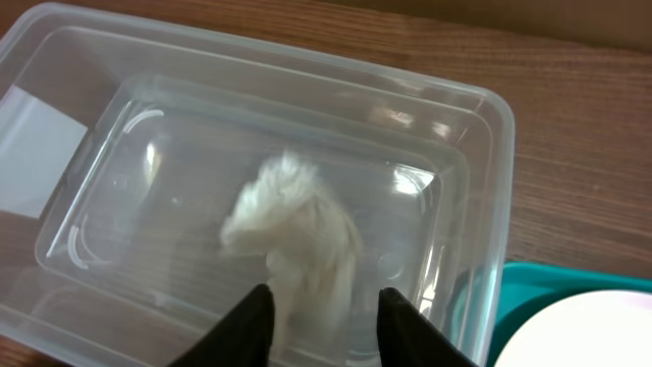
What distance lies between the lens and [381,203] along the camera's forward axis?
263 mm

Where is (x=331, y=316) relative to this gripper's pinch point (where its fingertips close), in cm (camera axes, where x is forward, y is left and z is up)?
(14.7, -0.4, -6.3)

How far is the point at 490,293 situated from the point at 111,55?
0.300m

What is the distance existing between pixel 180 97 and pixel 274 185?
12.1 cm

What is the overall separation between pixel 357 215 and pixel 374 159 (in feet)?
0.159

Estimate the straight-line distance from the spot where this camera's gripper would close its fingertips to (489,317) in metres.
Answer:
0.082

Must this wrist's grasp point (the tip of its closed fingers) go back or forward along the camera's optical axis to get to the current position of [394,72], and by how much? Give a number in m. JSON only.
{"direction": "forward", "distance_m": 0.089}

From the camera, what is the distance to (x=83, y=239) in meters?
0.277

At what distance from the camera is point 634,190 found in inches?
9.90

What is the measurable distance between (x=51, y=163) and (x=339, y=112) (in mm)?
234

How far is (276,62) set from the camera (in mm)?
204

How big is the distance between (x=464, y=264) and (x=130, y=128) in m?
0.307

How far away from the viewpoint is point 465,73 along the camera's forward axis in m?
0.295

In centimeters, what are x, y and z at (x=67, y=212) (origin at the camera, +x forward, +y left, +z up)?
(28.2, 22.3, -2.4)

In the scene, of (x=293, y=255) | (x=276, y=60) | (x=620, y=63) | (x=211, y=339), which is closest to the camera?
(x=211, y=339)

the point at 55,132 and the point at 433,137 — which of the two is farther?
the point at 55,132

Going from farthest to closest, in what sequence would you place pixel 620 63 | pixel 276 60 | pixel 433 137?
1. pixel 620 63
2. pixel 433 137
3. pixel 276 60

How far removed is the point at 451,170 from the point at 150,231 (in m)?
0.253

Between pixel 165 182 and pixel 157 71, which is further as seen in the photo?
pixel 165 182

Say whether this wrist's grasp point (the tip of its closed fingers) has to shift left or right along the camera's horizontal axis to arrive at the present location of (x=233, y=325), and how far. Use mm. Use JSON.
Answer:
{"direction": "left", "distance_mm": 18}

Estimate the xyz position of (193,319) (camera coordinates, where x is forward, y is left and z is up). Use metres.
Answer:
(0.250, 0.102, -0.103)

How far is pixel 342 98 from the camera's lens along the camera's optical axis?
0.713 ft

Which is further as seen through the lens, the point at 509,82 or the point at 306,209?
the point at 509,82

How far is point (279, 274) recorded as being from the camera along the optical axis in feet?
0.832

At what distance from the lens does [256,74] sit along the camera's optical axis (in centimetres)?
22.4

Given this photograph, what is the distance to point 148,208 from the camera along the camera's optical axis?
0.280 meters

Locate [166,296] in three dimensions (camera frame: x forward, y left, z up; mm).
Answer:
(257, 126, -87)
